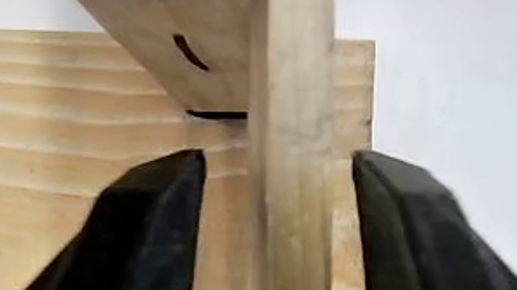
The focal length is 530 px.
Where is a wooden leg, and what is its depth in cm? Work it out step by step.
Location: (294, 4)
Opposite edges: (252, 184), (329, 184)
Size in pixels = 329 - 252 = 77 px
Physical size ≈ 1.2 cm
Distance = focal length * physical size / size in pixels = 530 * 1.2 / 77 = 8.3 cm
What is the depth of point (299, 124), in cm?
8.2
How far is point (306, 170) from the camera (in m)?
0.08
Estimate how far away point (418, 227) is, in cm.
7.0
